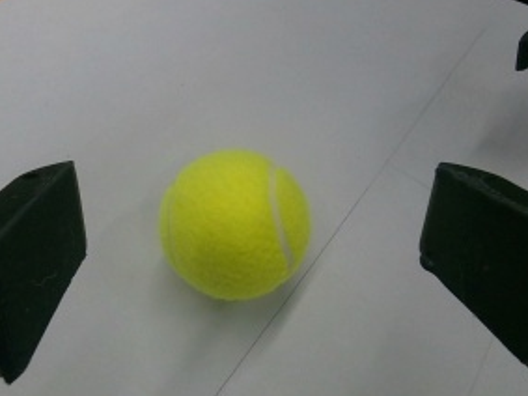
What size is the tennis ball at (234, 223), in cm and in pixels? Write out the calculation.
True size ≈ 6.2 cm
Endpoints: (234, 150), (234, 299)
Size in pixels = 299 − 150 = 149 px
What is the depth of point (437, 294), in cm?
21.2
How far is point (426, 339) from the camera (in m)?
0.199
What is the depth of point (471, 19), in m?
0.348
